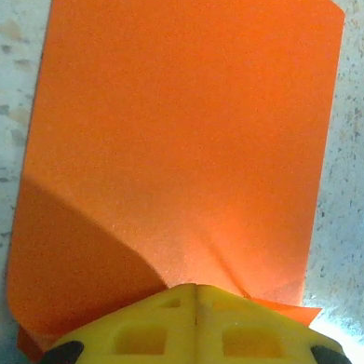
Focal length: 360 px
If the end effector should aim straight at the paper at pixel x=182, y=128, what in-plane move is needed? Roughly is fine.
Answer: That's 3 mm left and 43 mm up.
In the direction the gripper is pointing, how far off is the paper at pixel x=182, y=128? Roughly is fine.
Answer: 16 mm forward.
